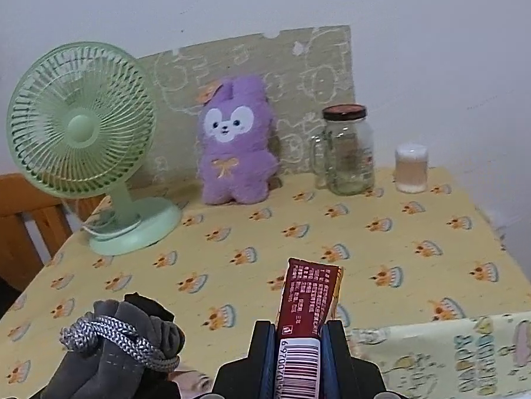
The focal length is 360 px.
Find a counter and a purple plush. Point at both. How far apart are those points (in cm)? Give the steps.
Counter: at (358, 241), depth ~ 47.1 cm
Purple plush: at (235, 142), depth ~ 57.3 cm
Gap across the image ~ 24.3 cm
Depth gap = 57.3 - 47.1 = 10.2 cm
Distance = sqrt(gap across the image**2 + depth gap**2) = sqrt(24.3**2 + 10.2**2) = 26.4 cm
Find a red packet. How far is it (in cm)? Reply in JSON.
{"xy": [305, 348], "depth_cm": 11.2}
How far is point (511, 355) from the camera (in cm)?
20.2
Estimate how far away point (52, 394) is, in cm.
9.6
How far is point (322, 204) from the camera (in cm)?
57.6
